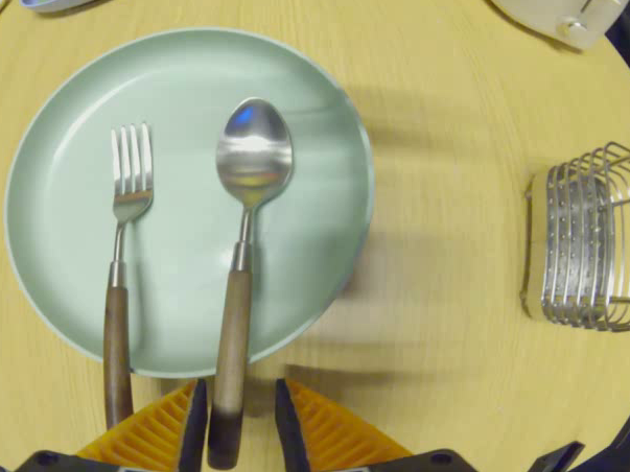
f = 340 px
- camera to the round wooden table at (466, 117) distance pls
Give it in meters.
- roughly 0.187 meters
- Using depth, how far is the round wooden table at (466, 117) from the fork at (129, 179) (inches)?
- roughly 8.1 inches
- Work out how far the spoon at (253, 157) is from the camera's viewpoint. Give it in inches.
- roughly 6.2 inches
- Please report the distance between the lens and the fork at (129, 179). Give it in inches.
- roughly 6.2 inches
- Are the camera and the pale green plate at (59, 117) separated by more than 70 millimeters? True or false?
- true
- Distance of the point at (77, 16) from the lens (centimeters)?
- roughly 18.8 centimeters
